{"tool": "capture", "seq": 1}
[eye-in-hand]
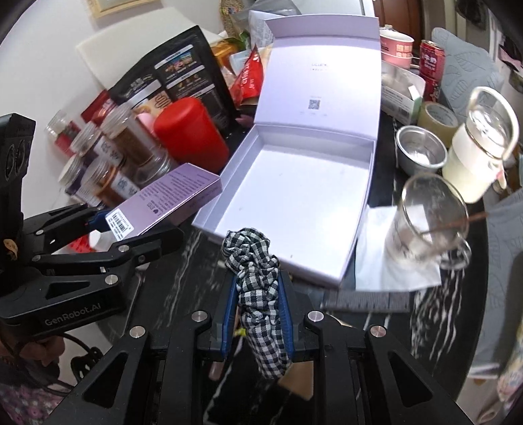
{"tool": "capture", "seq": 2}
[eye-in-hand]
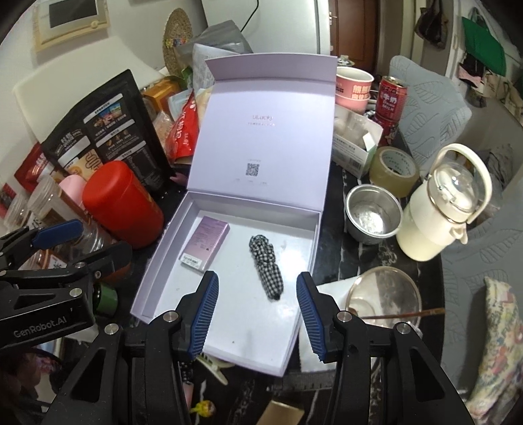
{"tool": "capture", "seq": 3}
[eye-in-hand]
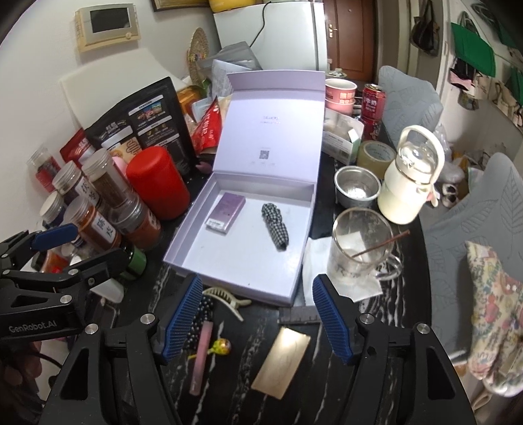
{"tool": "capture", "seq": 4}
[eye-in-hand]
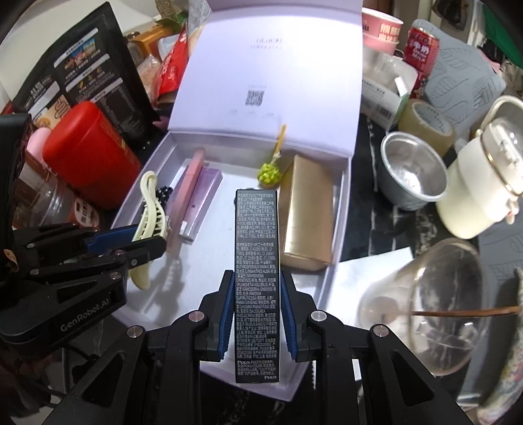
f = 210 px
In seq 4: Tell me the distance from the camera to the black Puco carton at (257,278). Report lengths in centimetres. 10.4
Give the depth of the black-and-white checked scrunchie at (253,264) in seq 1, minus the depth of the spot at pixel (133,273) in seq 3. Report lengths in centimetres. -23.0
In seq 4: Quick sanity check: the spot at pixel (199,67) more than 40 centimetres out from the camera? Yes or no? No.
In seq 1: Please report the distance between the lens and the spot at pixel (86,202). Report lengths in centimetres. 27.1
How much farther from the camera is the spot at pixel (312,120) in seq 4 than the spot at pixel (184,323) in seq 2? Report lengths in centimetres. 11.7
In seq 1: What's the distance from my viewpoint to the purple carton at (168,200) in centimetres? 13.9
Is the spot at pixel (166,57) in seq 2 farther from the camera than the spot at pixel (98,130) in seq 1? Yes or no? Yes.
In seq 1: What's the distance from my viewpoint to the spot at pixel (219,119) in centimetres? 41.7
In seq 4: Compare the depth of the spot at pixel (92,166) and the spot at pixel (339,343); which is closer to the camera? spot at pixel (339,343)
